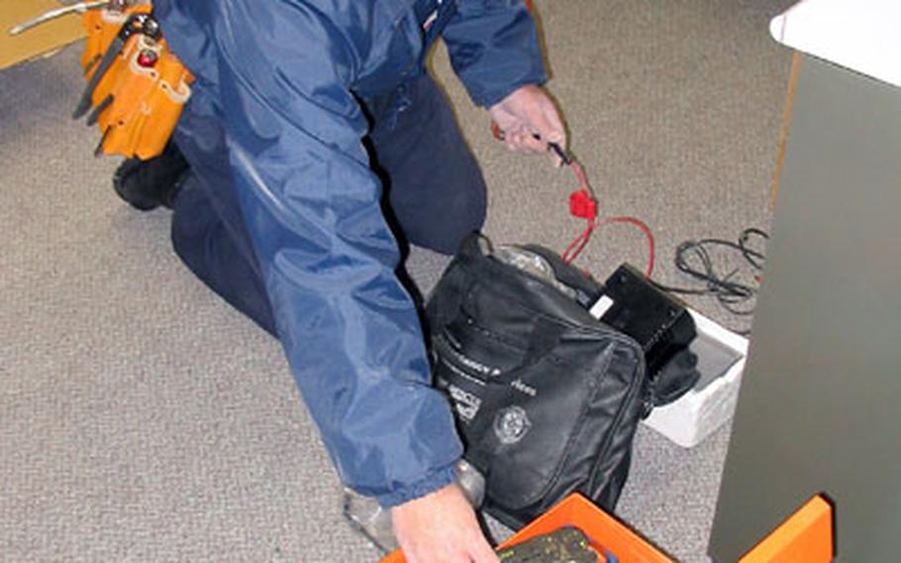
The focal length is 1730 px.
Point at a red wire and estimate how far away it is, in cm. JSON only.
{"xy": [601, 223], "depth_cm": 315.1}
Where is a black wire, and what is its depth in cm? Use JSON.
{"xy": [714, 279], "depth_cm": 301.2}
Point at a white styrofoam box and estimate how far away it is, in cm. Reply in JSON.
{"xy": [704, 394], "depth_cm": 265.8}
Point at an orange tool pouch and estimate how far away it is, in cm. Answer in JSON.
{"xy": [132, 82], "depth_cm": 282.6}
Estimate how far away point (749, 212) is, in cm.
316.7
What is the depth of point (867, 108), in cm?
198.0
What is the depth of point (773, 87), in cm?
350.5
